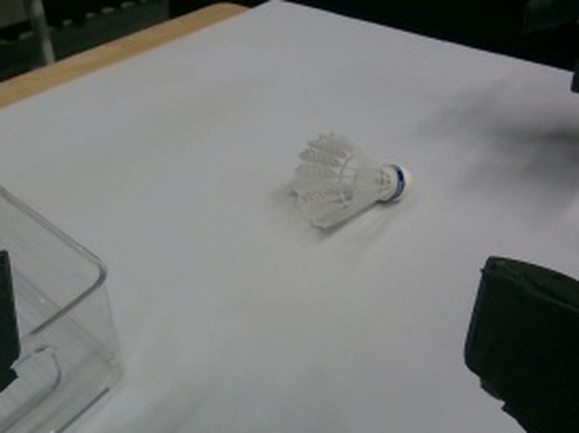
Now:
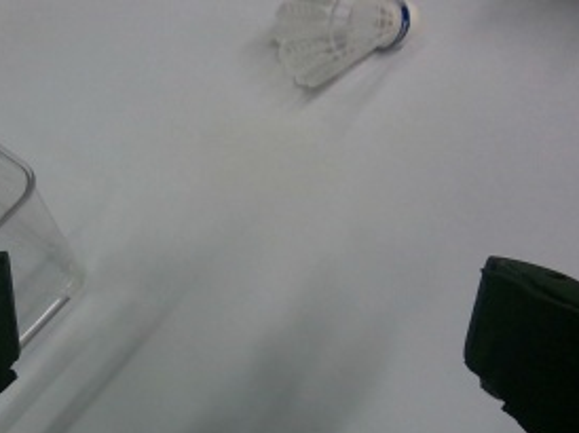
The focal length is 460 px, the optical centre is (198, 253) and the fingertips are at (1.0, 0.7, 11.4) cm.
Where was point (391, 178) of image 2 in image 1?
[397, 305]
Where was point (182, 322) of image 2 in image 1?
[209, 417]
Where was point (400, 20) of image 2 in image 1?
[396, 180]
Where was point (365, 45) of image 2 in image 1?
[369, 198]
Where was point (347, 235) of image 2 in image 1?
[358, 352]
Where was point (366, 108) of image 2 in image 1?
[372, 247]
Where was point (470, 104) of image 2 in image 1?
[462, 247]
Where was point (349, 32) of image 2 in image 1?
[355, 188]
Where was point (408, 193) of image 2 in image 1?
[412, 318]
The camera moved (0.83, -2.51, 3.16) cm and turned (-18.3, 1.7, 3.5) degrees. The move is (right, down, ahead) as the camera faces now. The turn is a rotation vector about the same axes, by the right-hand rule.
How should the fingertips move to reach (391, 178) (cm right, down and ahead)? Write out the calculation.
In image 1: (397, 305)
Lens distortion: small
With the camera's turn undone = (397, 305) rotated by (18.3, -1.7, -3.5) degrees = (383, 145)
Shift in y = 145 - 178 = -33 px
Pixels from centre = 145 - 253 = -108 px
Depth = (focal length · move down - pixels from centre · move ahead) / shift = (460 · (-2.51) - (-108) · 3.16) / (-33) = (-1154.6 - (-341.28)) / (-33) = -813.32 / (-33) = 24.6 cm
Right of the camera = (x - centre x) · depth / focal length = (391 - 198) · 24.6 / 460 = 10.3 cm
Down from the camera = (y - centre y) · depth / focal length = (178 - 253) · 24.6 / 460 = -4.0 cm
From the fingertips = (right, down, depth) - fingertips = (10.3, -4.0, 24.6) - (1.0, 0.7, 11.4) = (9.3, -4.7, 13.2) cm
Between the fingers? no
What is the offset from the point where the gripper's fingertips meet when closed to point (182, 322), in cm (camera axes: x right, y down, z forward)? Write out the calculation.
In image 1: (209, 417)
Lens distortion: small
With the camera's turn undone = (209, 417) rotated by (18.3, -1.7, -3.5) degrees = (200, 263)
Shift in y = 263 - 322 = -59 px
Pixels from centre = 263 - 253 = 10 px
Depth = (focal length · move down - pixels from centre · move ahead) / shift = (460 · (-2.51) - 10 · 3.16) / (-59) = (-1154.6 - 31.6) / (-59) = -1186.2 / (-59) = 20.1 cm
Right of the camera = (x - centre x) · depth / focal length = (182 - 198) · 20.1 / 460 = -0.7 cm
Down from the camera = (y - centre y) · depth / focal length = (322 - 253) · 20.1 / 460 = 3.0 cm
From the fingertips = (right, down, depth) - fingertips = (-0.7, 3.0, 20.1) - (1.0, 0.7, 11.4) = (-1.7, 2.3, 8.7) cm
Between the fingers? no
